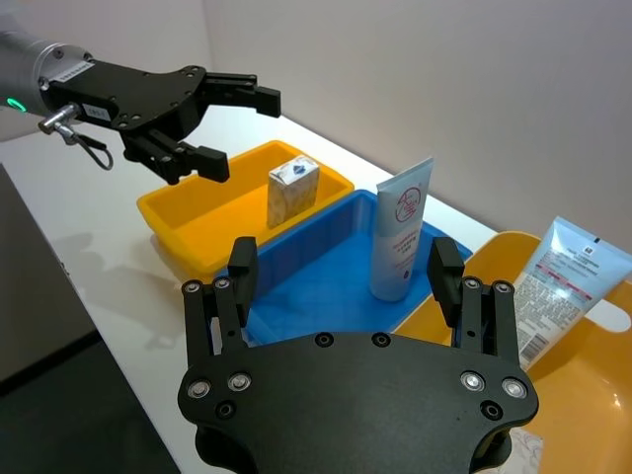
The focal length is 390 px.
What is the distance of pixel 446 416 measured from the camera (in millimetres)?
107

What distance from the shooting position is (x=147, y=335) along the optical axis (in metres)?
0.45

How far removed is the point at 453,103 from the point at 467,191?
135 mm

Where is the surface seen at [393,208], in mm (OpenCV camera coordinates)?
(71, -25, 364)

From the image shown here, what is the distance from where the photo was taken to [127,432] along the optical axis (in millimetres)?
1007

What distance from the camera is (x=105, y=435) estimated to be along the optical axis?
3.289ft

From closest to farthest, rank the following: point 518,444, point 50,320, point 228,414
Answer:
1. point 228,414
2. point 518,444
3. point 50,320

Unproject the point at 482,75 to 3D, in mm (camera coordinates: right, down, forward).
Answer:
(204, -199, 478)

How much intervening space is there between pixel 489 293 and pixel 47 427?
127.0 centimetres

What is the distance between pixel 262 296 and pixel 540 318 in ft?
1.03

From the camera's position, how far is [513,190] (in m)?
0.53

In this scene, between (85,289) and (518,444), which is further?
(85,289)

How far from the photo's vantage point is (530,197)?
20.41 inches

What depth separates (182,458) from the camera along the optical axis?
0.35 metres

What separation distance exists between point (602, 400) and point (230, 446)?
1.446 ft

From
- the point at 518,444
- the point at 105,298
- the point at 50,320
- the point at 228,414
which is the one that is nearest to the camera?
the point at 228,414

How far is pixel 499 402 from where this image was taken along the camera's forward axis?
112 mm

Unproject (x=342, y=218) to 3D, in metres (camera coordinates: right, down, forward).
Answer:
(0.034, -0.024, 0.541)

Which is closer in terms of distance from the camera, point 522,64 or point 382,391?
point 382,391

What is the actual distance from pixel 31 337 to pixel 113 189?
70.8 cm

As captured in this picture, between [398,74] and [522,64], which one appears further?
[398,74]

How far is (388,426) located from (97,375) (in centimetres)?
126.6

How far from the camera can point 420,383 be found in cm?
11.5
